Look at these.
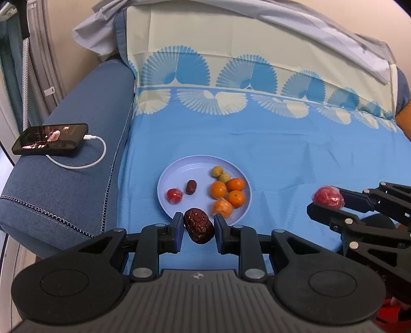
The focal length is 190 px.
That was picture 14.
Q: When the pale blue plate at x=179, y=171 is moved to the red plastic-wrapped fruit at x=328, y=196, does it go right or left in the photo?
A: right
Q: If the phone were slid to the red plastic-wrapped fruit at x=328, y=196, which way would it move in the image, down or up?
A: down
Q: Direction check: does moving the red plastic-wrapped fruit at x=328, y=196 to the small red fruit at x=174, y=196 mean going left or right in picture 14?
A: left
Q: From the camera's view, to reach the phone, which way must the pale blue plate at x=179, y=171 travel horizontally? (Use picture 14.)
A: left
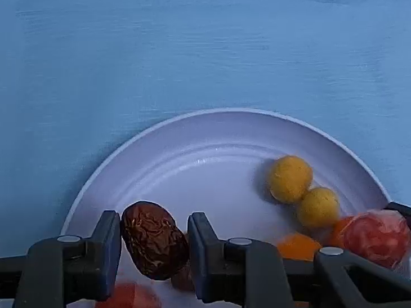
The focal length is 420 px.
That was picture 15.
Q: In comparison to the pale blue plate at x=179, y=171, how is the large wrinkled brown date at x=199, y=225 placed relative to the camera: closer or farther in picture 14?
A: closer
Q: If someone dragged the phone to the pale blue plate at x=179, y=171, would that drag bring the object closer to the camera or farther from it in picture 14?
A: farther
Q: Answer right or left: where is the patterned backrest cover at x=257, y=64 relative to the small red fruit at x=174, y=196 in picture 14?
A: right
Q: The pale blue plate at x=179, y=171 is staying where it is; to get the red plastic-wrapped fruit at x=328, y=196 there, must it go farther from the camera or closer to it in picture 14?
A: farther
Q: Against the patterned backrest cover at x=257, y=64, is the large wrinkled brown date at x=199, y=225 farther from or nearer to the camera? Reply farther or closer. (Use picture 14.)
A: closer
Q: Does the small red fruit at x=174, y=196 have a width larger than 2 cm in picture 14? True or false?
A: True.
